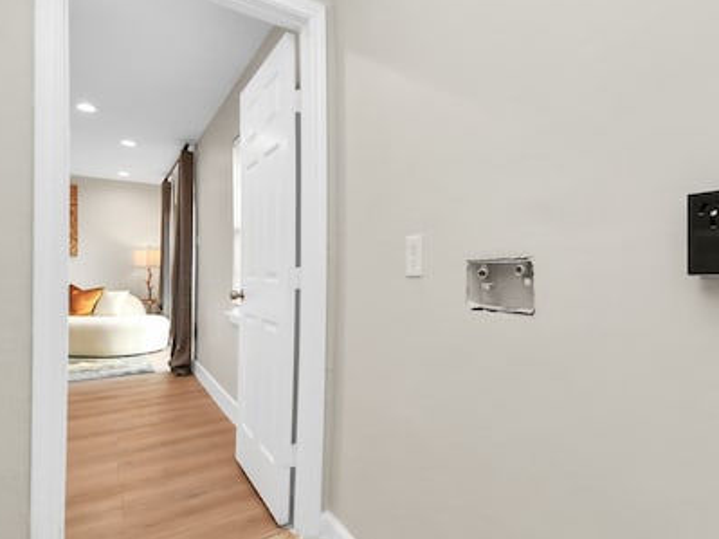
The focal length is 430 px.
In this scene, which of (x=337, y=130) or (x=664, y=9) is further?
(x=337, y=130)

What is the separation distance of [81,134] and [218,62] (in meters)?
2.72

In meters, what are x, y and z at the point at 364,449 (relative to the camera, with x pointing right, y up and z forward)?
(0.03, -0.65, 1.57)

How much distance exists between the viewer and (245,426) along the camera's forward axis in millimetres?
2378

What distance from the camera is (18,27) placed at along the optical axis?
135cm

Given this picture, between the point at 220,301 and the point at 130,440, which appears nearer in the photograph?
the point at 130,440

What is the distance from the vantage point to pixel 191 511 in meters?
2.08

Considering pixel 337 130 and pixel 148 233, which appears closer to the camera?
pixel 337 130

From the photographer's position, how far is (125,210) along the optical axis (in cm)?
785

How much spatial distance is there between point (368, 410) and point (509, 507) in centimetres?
66

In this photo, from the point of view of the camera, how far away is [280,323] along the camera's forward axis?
1.92 meters

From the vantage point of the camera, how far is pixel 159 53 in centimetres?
313

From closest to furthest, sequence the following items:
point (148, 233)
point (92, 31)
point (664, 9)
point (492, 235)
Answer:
point (664, 9) → point (492, 235) → point (92, 31) → point (148, 233)

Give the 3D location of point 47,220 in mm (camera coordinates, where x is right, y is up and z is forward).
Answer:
(-909, 147, 1386)

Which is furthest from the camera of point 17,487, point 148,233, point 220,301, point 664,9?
point 148,233

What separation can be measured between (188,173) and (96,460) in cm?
317

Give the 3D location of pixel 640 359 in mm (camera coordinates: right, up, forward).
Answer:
(503, -160, 714)

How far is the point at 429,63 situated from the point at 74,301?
21.6ft

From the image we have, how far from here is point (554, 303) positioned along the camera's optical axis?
0.87 m

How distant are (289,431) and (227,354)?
1.88 m

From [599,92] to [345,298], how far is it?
117cm

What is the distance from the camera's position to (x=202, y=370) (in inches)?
174

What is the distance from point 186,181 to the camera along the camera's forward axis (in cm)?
498
